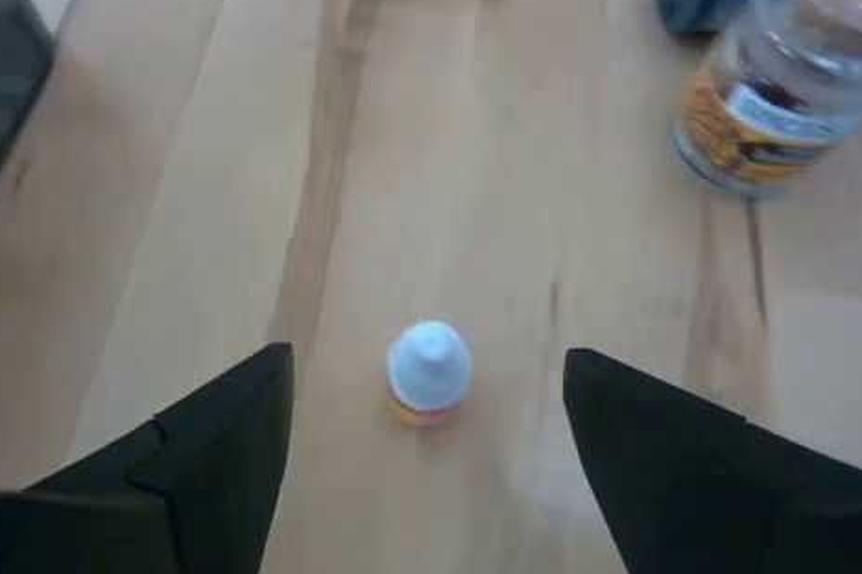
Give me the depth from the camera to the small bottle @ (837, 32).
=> Around 0.125 m.
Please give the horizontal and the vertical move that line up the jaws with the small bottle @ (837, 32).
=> 0.088 m to the right and 0.059 m up.
